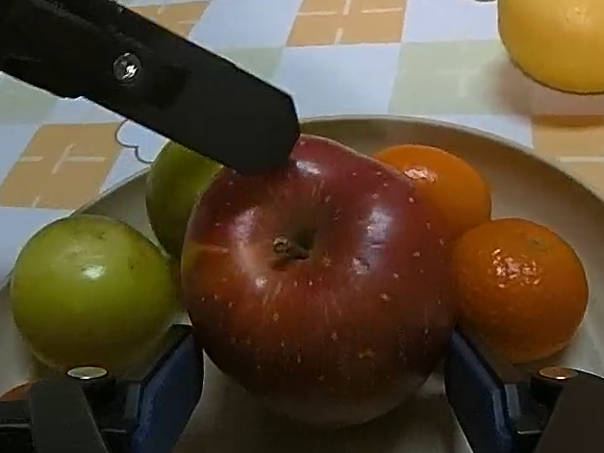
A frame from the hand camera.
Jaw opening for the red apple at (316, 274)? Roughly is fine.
Approximately 2 inches.

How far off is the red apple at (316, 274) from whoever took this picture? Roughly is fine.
Approximately 5 inches.

